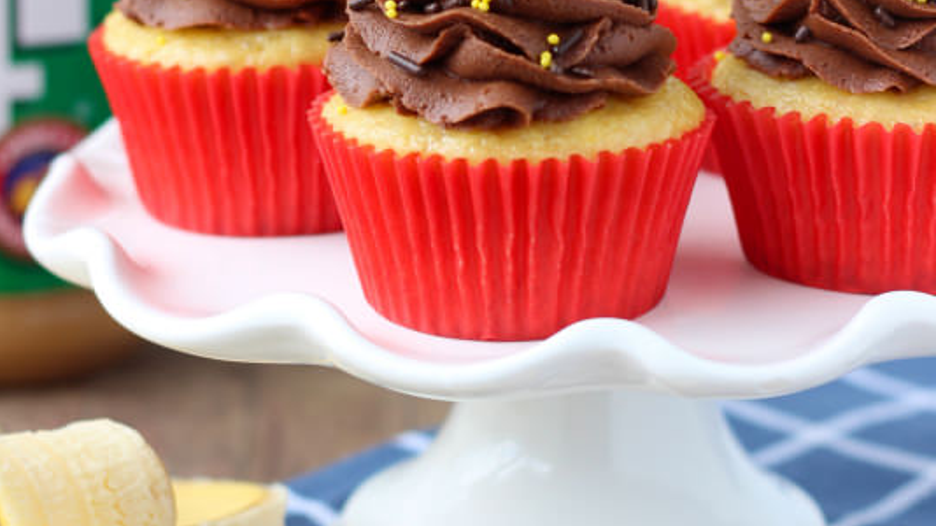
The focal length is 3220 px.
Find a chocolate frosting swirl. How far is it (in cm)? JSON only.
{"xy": [498, 0], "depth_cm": 54.1}
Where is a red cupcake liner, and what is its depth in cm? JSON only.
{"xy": [510, 232], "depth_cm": 55.1}
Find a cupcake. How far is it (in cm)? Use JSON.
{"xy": [505, 111], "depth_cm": 54.5}
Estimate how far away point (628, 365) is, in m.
0.54
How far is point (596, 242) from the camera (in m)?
0.56
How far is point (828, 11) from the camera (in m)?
0.57
